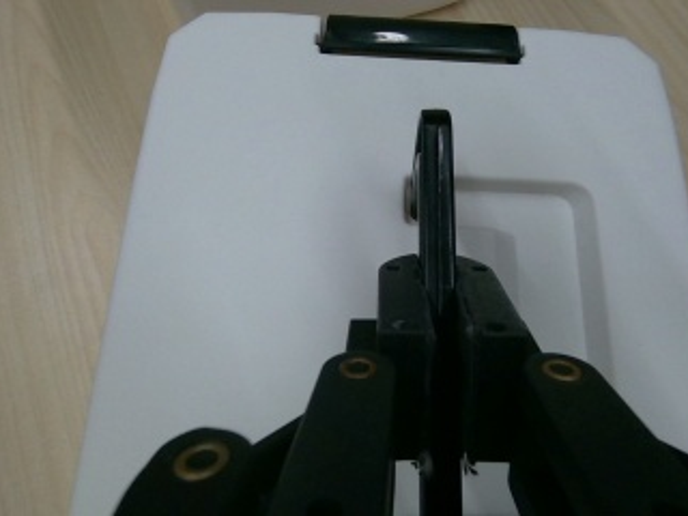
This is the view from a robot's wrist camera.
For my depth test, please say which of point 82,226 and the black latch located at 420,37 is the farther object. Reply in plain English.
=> In this photo, of point 82,226 and the black latch located at 420,37, the more distant one is point 82,226.
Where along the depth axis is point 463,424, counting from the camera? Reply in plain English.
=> Point 463,424 has a depth from the camera of 8 cm.
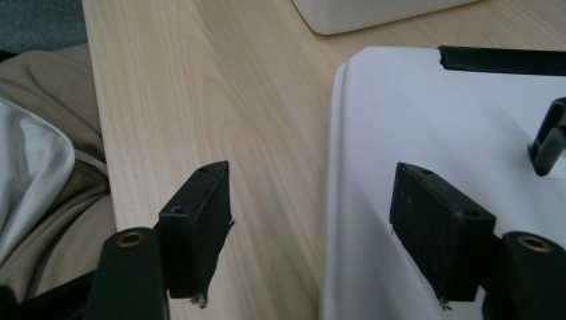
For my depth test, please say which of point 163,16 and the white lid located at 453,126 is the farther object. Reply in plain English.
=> In this photo, of point 163,16 and the white lid located at 453,126, the more distant one is point 163,16.
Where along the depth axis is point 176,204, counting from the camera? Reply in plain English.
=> Point 176,204 has a depth from the camera of 7 cm.
